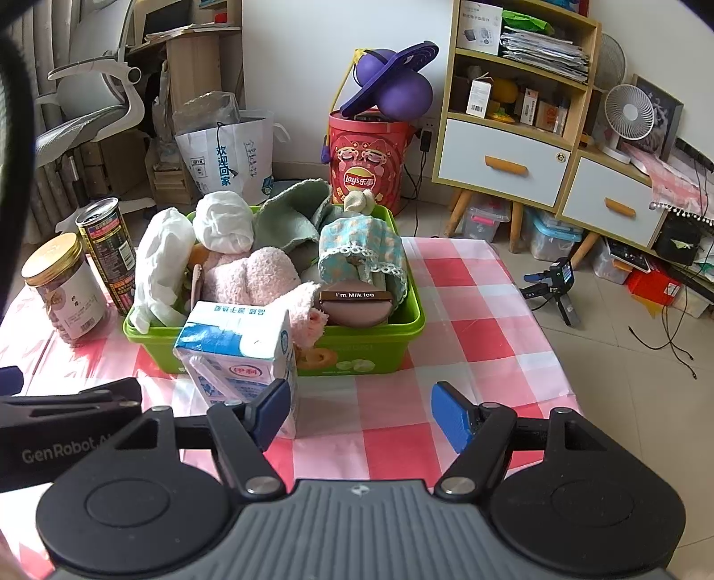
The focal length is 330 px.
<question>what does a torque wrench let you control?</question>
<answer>How tightly a bolt or nut is fastened</answer>
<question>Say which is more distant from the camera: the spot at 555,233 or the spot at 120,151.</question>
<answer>spot at 120,151</answer>
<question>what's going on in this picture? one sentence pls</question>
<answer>A black gripper with blue-lined fingertips is over a checkered tablecloth holding a green bin of soft items, a blue-and-white box, a jar and a can, with shelves and drawers behind.</answer>
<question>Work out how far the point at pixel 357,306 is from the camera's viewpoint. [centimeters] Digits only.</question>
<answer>24.3</answer>
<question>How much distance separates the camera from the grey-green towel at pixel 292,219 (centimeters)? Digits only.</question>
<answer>30.5</answer>
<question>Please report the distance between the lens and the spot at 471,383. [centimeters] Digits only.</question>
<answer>28.3</answer>
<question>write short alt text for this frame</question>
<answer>A robot gripper faces a green bin of plush items and cloths on a pink-and-white checkered table.</answer>
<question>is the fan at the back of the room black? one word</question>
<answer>No</answer>
